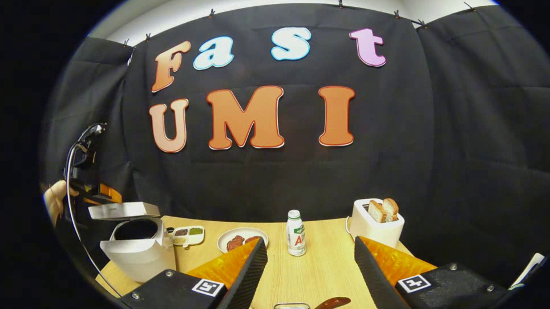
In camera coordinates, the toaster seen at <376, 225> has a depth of 42.0 centimetres.
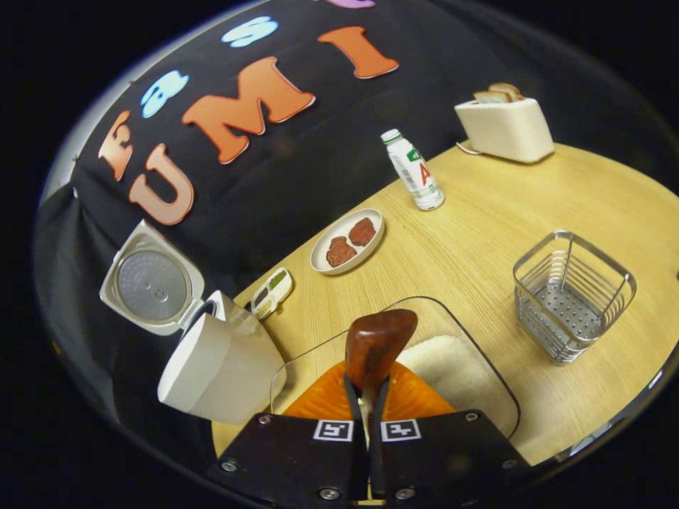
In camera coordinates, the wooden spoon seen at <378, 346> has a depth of 9.1 centimetres.
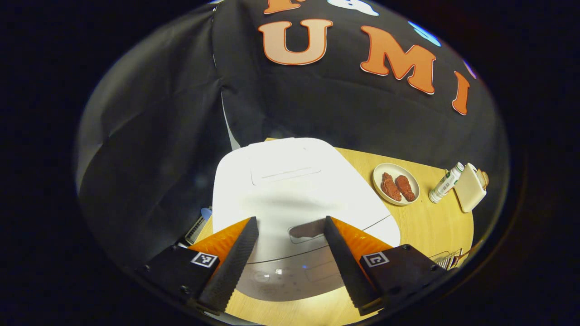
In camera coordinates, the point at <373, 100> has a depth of 46.7 centimetres.
